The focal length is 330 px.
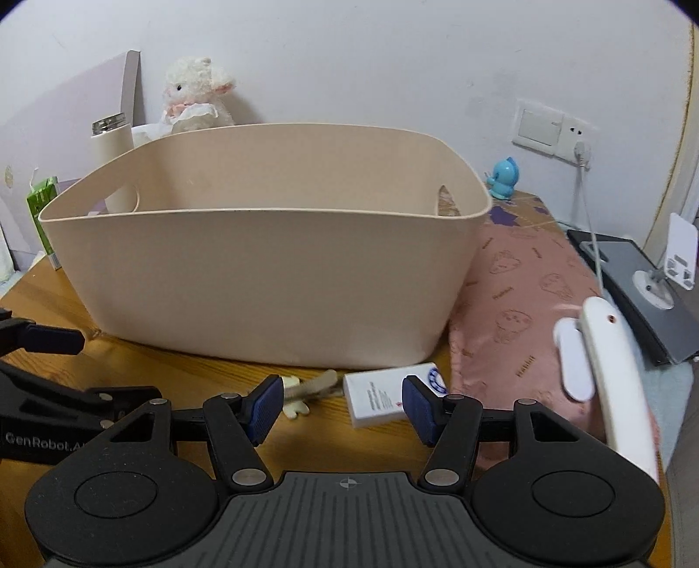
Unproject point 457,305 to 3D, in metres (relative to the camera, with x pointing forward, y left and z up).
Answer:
(0.214, -0.073, 0.001)

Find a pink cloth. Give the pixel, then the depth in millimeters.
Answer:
(520, 306), 175 millimeters

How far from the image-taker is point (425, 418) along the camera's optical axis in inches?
4.02

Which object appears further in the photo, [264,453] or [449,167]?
[449,167]

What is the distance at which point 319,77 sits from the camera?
46.6 centimetres

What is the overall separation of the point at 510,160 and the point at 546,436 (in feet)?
1.605

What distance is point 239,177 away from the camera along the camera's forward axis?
0.304 m

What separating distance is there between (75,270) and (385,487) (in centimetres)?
21.7

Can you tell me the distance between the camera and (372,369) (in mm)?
203

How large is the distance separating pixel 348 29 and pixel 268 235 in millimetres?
511

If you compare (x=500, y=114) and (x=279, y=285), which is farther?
(x=500, y=114)

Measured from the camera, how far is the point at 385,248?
0.133 metres

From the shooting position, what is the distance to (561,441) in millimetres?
68

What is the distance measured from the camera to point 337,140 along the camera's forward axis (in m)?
0.280

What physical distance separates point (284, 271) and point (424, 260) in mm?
62

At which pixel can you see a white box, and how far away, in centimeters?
(380, 400), 17.8 centimeters

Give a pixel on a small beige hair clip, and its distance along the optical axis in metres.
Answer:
(306, 391), 0.185 metres

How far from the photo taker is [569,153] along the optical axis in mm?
445

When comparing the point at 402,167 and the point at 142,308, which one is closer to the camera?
the point at 142,308

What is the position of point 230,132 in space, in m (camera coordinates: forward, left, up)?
(0.274, 0.119, 0.172)
